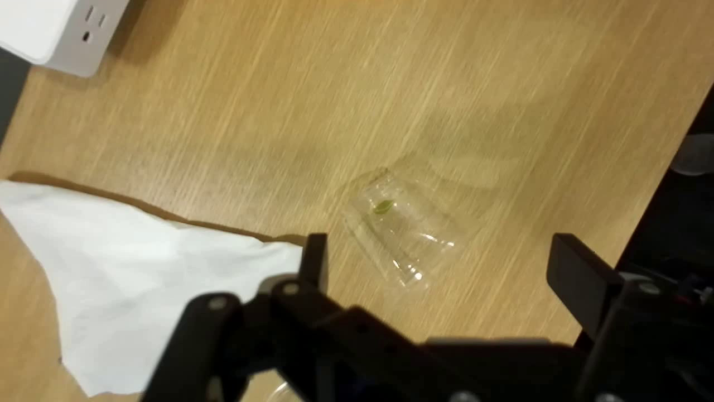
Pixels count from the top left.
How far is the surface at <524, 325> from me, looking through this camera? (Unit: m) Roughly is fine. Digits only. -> 0.34
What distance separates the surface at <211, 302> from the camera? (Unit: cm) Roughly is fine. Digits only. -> 11
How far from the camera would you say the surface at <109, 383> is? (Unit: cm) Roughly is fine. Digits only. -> 32
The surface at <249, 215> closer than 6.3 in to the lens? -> Nope
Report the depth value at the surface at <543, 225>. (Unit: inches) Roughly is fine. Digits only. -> 13
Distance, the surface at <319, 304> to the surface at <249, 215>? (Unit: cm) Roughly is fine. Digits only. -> 23
